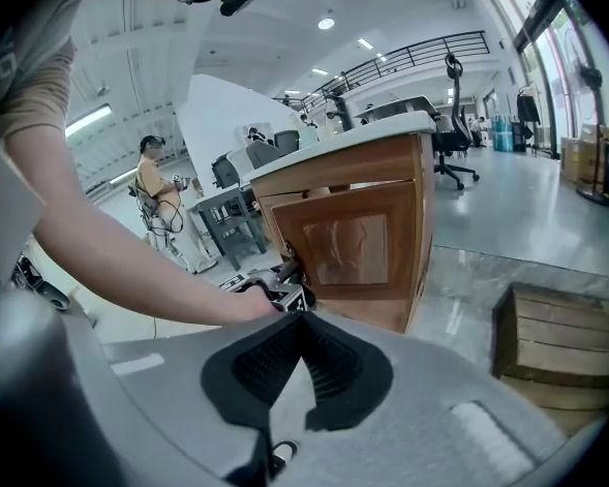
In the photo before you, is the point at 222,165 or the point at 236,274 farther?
the point at 222,165

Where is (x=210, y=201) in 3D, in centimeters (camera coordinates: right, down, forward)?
(-81.0, -35.8, 119.7)

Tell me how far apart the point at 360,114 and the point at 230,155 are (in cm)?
156.1

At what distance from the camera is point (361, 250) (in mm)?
326

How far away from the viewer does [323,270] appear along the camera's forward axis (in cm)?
37.1

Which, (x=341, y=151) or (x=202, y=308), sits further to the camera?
(x=341, y=151)

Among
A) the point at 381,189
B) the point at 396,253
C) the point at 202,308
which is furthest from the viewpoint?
the point at 396,253

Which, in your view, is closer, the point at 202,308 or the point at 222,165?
the point at 202,308

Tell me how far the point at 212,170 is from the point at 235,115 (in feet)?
5.98

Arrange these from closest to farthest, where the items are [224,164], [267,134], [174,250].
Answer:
[224,164] → [174,250] → [267,134]

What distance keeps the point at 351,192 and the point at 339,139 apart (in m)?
0.10

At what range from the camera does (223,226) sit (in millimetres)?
1351

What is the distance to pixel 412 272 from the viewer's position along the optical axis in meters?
0.31

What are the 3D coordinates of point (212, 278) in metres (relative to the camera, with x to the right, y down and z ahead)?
(-0.965, 0.379, 1.498)

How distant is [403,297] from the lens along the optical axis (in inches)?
14.28

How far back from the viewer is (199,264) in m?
1.69

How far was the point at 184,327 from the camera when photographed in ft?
3.17

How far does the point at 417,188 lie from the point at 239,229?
6.714 ft

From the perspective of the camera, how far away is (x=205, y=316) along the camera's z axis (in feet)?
0.55

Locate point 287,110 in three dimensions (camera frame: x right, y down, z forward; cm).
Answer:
(-49.6, -405.5, 384.0)

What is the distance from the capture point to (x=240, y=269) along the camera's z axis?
1.49 metres

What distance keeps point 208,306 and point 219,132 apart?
387.8 centimetres

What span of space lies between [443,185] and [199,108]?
427.2 centimetres
